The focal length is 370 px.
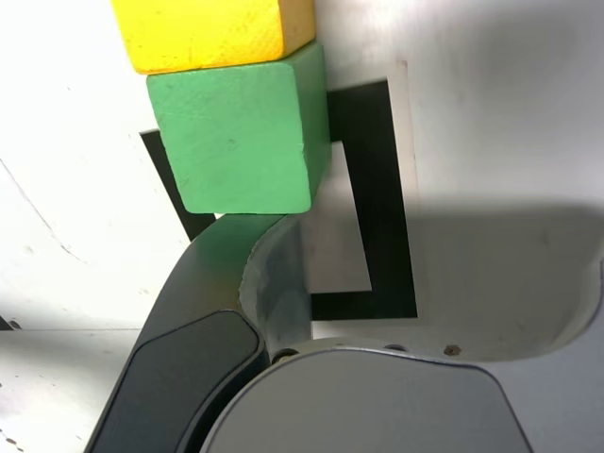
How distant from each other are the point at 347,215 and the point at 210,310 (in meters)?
0.084

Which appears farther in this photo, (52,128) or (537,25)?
(52,128)

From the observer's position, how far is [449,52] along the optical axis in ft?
0.361

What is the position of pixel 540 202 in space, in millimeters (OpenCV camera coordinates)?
(85, -9, 128)

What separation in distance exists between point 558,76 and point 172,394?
13.0 centimetres

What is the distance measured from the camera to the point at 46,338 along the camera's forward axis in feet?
0.818

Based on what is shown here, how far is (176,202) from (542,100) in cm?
14.1

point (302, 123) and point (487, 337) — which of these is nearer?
point (302, 123)

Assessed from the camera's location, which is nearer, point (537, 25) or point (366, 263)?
point (537, 25)

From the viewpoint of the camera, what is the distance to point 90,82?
5.52 inches

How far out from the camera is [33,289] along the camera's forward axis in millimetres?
222

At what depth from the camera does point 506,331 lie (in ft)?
0.532

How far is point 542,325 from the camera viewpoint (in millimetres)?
156

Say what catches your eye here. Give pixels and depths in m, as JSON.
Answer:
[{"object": "yellow cube", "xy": [209, 32], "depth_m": 0.085}, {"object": "green cube", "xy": [241, 142], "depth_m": 0.096}]

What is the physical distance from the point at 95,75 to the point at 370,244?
0.412 ft

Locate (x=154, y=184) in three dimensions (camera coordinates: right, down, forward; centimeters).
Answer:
(-6.3, -1.9, 16.0)

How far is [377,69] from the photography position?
11.7cm

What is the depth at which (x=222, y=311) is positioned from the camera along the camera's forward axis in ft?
0.249
